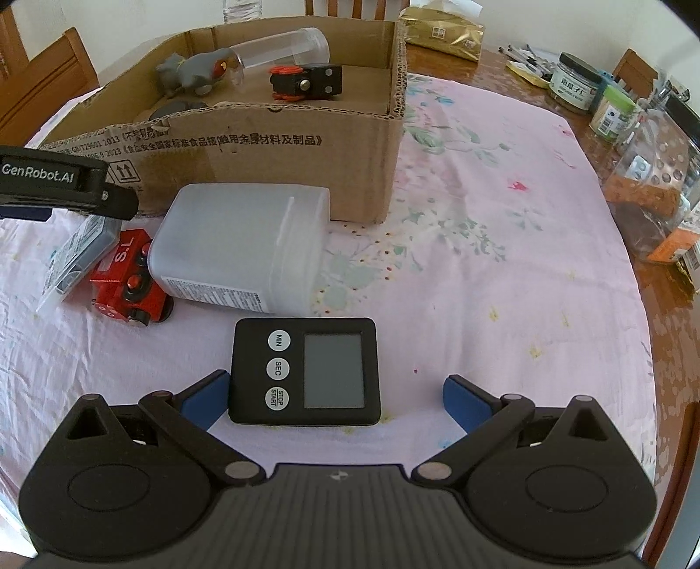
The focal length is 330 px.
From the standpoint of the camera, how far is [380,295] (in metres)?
0.173

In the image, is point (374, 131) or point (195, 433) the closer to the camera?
point (195, 433)

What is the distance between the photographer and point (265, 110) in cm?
12.5

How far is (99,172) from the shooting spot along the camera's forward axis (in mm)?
98

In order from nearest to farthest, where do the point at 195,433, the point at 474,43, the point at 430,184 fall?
the point at 195,433
the point at 430,184
the point at 474,43

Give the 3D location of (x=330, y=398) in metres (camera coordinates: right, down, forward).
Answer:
(-0.005, 0.043, 0.139)

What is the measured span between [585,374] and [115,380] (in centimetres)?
27.2

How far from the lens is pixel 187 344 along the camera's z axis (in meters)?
0.157

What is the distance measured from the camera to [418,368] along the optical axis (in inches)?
6.10

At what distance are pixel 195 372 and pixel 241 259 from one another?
0.207ft

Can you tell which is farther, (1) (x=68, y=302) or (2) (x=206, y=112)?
(1) (x=68, y=302)

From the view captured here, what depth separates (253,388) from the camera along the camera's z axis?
0.458 feet

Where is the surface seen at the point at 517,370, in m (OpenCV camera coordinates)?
(0.096, 0.038, 0.154)

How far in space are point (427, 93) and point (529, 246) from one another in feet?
0.686

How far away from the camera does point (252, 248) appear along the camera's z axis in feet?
0.452

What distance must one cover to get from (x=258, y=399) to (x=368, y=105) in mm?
239

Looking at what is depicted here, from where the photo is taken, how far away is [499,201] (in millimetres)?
211

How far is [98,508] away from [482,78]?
50.8 centimetres

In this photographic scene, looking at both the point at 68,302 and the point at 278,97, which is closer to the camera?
the point at 68,302

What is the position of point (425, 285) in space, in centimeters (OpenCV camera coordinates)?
(4.7, -0.8, 17.7)

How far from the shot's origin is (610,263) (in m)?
0.191

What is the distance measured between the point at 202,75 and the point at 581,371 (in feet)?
1.221

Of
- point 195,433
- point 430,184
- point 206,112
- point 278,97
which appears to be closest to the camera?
point 195,433
